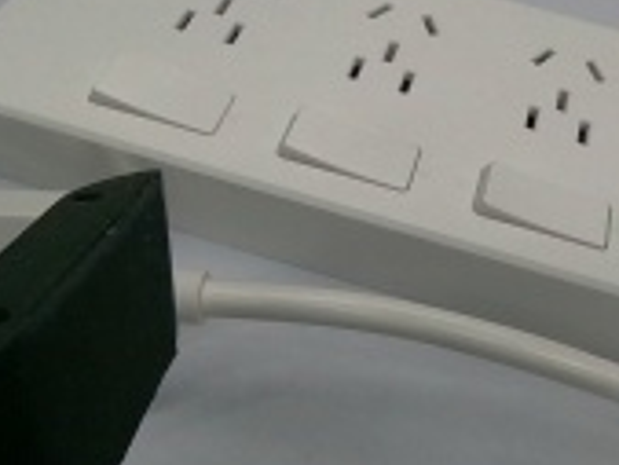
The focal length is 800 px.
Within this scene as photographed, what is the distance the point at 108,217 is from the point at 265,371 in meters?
0.089

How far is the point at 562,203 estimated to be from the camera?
16.9cm

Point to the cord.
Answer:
(452, 335)

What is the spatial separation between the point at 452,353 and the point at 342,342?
0.025 m

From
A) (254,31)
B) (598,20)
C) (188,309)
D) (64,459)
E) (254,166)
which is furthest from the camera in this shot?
(598,20)

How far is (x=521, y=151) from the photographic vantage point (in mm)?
178

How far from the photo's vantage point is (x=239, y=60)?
19.3cm

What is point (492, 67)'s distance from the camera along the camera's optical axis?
195 millimetres

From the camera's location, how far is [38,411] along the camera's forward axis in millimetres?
74

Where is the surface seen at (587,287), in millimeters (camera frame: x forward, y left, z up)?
(160, -58, -11)

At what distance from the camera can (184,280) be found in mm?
153

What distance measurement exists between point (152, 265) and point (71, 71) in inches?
4.18

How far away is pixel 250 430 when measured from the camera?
167mm

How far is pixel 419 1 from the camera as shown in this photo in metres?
0.208

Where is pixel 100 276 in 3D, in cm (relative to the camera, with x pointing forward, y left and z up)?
(8.5, 2.1, -0.4)

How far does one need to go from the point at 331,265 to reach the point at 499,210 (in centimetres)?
4.1

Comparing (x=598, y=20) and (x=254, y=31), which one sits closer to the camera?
(x=254, y=31)

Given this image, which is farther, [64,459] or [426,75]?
[426,75]
